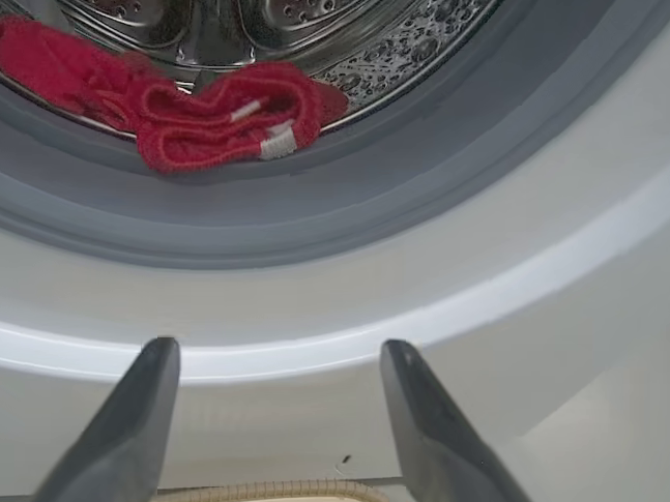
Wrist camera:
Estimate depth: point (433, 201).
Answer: 22.5 cm.
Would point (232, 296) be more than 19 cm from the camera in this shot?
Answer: Yes.
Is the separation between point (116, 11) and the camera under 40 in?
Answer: Yes.
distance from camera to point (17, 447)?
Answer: About 30.4 cm from the camera.
